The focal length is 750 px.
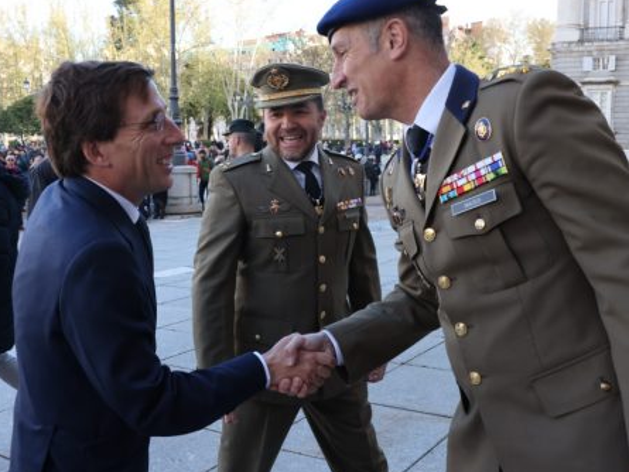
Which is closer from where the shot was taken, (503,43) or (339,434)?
(339,434)

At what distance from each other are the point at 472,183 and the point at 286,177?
1498 mm

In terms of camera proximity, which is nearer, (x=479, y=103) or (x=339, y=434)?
(x=479, y=103)

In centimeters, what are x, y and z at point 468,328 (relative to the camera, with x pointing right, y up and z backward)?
(41, -25, -197)

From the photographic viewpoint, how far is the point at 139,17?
4443 centimetres

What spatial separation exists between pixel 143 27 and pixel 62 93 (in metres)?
41.7

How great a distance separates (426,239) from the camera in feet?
6.76

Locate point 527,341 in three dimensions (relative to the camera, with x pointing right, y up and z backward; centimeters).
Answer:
(53, -26, -186)

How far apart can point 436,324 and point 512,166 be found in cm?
91

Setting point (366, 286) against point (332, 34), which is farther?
point (366, 286)

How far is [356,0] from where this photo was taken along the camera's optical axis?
2076 millimetres

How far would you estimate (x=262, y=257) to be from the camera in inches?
127

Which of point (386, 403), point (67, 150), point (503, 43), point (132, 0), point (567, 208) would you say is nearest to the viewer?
point (567, 208)

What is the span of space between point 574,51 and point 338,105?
16151 mm

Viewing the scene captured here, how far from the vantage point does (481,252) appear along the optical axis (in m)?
1.90

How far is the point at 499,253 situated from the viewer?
1.86 metres

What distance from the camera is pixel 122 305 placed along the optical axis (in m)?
1.79

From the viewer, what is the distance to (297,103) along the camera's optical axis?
335cm

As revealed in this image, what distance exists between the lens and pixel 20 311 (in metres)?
1.95

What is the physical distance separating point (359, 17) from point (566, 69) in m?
52.3

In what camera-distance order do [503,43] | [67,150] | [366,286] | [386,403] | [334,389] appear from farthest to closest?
[503,43], [386,403], [366,286], [334,389], [67,150]

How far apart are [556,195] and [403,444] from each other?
9.62ft

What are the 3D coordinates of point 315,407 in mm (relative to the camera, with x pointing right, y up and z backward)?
(7, -731, -3184)
